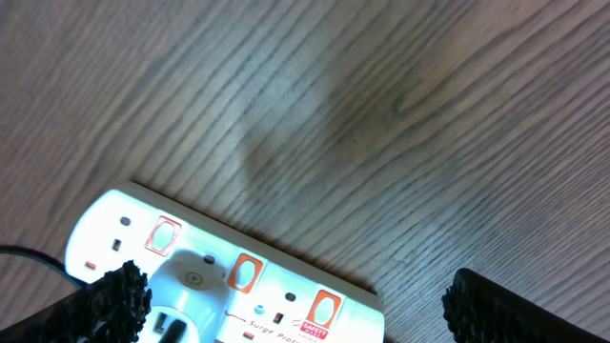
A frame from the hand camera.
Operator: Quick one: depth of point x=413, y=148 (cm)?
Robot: 18.8
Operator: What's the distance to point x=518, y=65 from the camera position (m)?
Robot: 0.173
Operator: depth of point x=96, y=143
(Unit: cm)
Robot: 19.7
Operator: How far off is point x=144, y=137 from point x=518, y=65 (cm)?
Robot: 22.7
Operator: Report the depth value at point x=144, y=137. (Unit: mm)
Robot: 195
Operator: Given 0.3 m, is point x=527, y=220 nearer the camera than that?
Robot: Yes.
